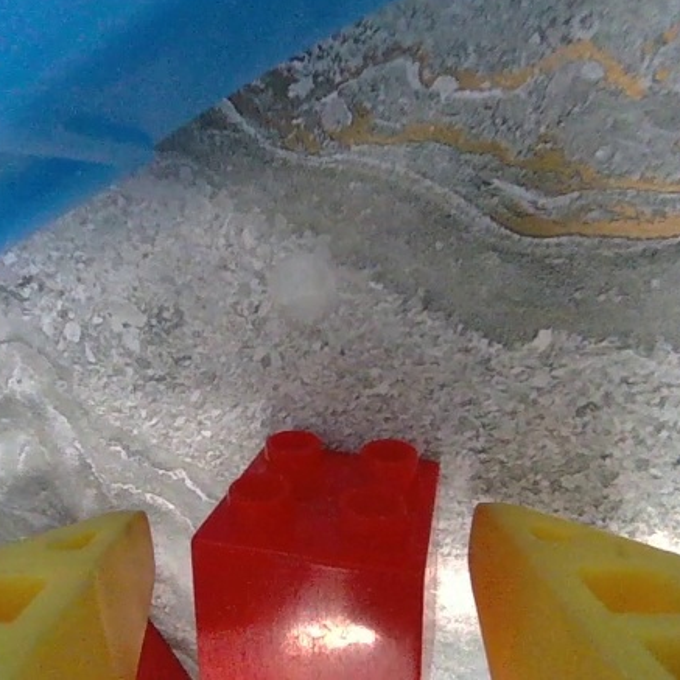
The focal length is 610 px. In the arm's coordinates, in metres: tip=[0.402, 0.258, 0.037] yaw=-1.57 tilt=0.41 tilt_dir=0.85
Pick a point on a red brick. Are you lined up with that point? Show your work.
Red brick: pixel (319, 588)
Where the gripper would land: (312, 537)
Offset right in the picture ≈ 0.006 m
Offset up in the picture ≈ 0.002 m
Picture right, in the arm's axes = (cos(yaw), sin(yaw)) = (cos(-1.57), sin(-1.57)) = (0.001, -1.000)
Picture up, in the arm's axes = (-sin(yaw), cos(yaw)) = (1.000, 0.001)
Move = offset right × picture right + offset up × picture up = 0.006 × (0.001, -1.000) + 0.002 × (1.000, 0.001) = (0.002, -0.006) m
Target = tip + move = (0.402, 0.258) + (0.002, -0.006) = (0.404, 0.252) m
Length of the move = √(0.002² + (-0.006)²) = 0.006 m
Lined up (within 0.02 m)? 0.006 < 0.02, so yes
